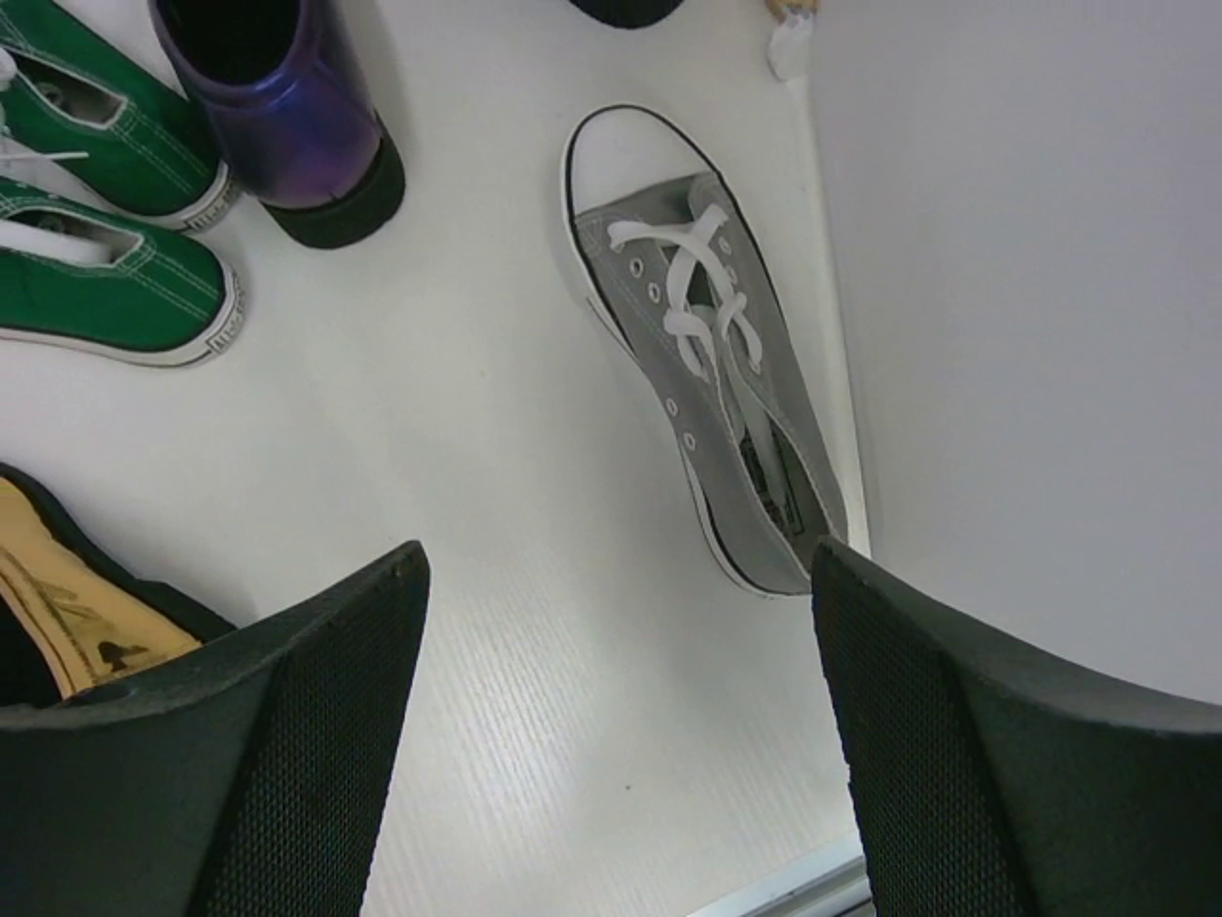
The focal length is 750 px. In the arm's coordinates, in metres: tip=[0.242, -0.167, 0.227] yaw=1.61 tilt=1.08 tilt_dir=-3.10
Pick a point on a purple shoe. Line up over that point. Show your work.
Purple shoe: at (270, 67)
Going straight down, the gripper lands at: (619, 588)
Offset right in the picture: about -0.142 m
Offset up in the picture: about 0.210 m
Picture right, in the arm's axes = (cos(yaw), sin(yaw)) = (cos(1.61), sin(1.61)) = (-0.039, 0.999)
Picture up, in the arm's axes = (-sin(yaw), cos(yaw)) = (-0.999, -0.039)
Move = offset right * picture right + offset up * picture up = -0.142 * (-0.039, 0.999) + 0.210 * (-0.999, -0.039) = (-0.204, -0.150) m
New position = tip + move = (0.242, -0.167) + (-0.204, -0.150) = (0.038, -0.317) m
Length of the move = sqrt((-0.204)^2 + (-0.150)^2) = 0.253 m
Lined up already (within 0.02 m)? 0.253 >= 0.02, so no
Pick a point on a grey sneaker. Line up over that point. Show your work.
Grey sneaker: at (676, 277)
Going straight down, the gripper lands at: (619, 588)
Offset right in the picture: about 0.025 m
Offset up in the picture: about 0.124 m
Picture right, in the arm's axes = (cos(yaw), sin(yaw)) = (cos(1.61), sin(1.61)) = (-0.039, 0.999)
Picture up, in the arm's axes = (-sin(yaw), cos(yaw)) = (-0.999, -0.039)
Move = offset right * picture right + offset up * picture up = 0.025 * (-0.039, 0.999) + 0.124 * (-0.999, -0.039) = (-0.125, 0.020) m
New position = tip + move = (0.242, -0.167) + (-0.125, 0.020) = (0.117, -0.147) m
Length of the move = sqrt((-0.125)^2 + 0.020^2) = 0.127 m
Lined up already (within 0.02 m)? 0.127 >= 0.02, so no
